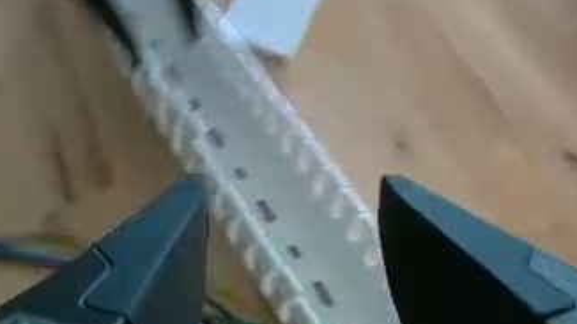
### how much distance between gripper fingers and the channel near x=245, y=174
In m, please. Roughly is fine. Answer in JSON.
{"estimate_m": 0.19}

